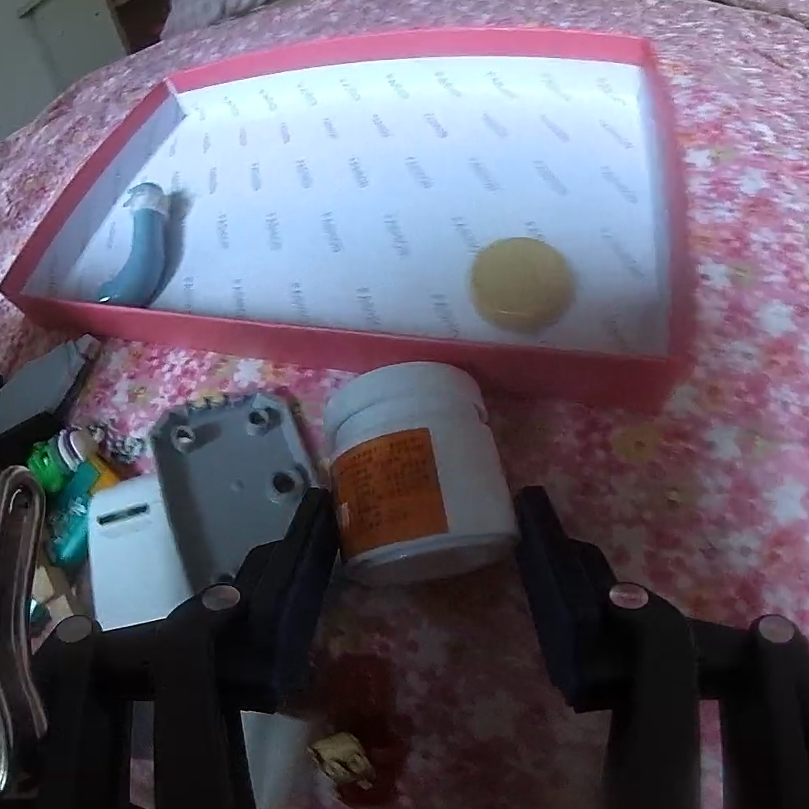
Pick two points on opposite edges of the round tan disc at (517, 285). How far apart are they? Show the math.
Real size ≈ 3.2 cm
Opposite edges: (471, 285), (574, 285)
Size in pixels = 574 - 471 = 103 px
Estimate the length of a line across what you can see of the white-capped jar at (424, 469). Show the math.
Real size ≈ 3.7 cm
Opposite edges: (334, 488), (497, 454)
Size in pixels = √((497 - 334)² + (488 - 454)²) = 167 px
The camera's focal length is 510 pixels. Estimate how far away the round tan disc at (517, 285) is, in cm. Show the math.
Distance = focal length · real size / size in pixels = 510 · 3.2 / 103 = 15.8 cm
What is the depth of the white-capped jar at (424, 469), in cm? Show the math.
Distance = focal length · real size / size in pixels = 510 · 3.7 / 167 = 11.3 cm
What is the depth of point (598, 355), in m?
0.114
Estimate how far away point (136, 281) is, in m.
0.183
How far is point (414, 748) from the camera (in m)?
0.104
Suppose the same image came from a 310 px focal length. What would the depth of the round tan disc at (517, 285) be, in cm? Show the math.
Distance = focal length · real size / size in pixels = 310 · 3.2 / 103 = 9.6 cm
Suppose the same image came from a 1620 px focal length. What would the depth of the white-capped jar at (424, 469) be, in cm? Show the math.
Distance = focal length · real size / size in pixels = 1620 · 3.7 / 167 = 35.9 cm
